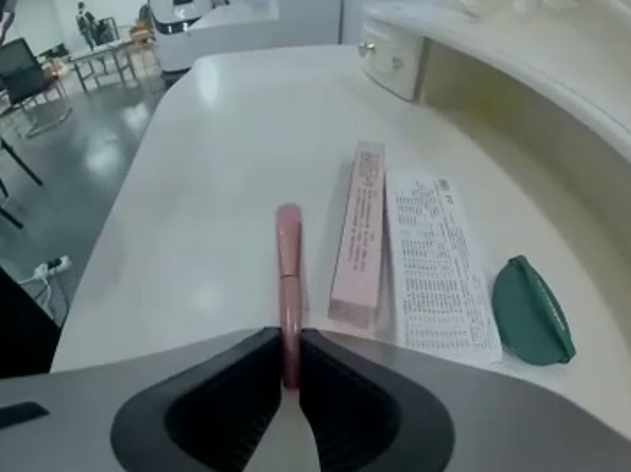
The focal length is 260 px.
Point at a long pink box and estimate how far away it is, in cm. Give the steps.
Pixel: (360, 238)
Edges: (340, 236), (384, 242)
Apparent size = sqrt((384 - 340)**2 + (242 - 236)**2) = 44 px
Physical size ~ 2.2 cm
Distance = focal length * physical size / apparent size = 260 * 2.2 / 44 = 13.0 cm
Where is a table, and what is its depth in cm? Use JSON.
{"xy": [178, 205], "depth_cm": 18.1}
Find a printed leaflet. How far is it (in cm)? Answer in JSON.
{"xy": [443, 265], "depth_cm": 12.5}
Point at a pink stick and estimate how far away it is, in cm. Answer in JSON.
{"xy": [288, 265], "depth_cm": 13.2}
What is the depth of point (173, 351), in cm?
11.0
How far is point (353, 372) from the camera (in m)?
0.072
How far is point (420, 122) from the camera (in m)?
0.258
